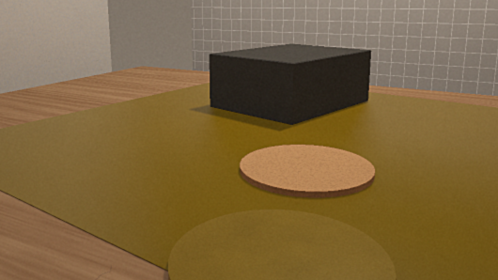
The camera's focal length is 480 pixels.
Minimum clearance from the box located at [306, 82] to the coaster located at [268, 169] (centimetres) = 7 cm
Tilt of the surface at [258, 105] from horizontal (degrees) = 90 deg
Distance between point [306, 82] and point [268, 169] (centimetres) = 15 cm
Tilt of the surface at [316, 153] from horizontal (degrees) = 0 deg
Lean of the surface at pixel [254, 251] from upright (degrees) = 90 deg
